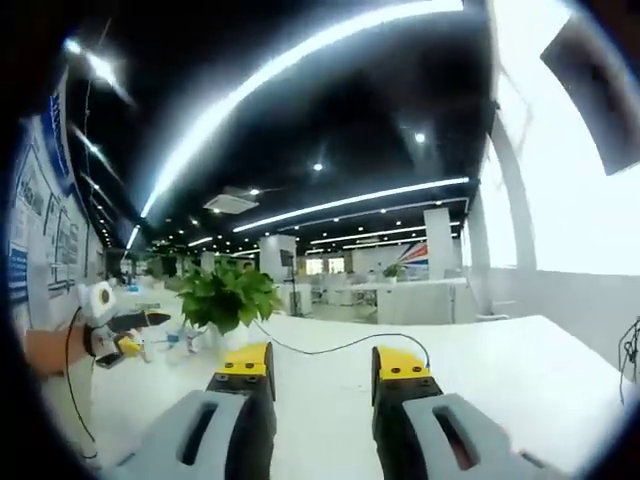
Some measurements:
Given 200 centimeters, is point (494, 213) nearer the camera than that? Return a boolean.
false
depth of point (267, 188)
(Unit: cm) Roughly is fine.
384 centimeters
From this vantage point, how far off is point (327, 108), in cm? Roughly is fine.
210 centimeters
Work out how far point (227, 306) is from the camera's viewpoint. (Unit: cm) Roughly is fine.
58 centimeters
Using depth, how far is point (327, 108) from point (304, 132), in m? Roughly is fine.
0.51 meters
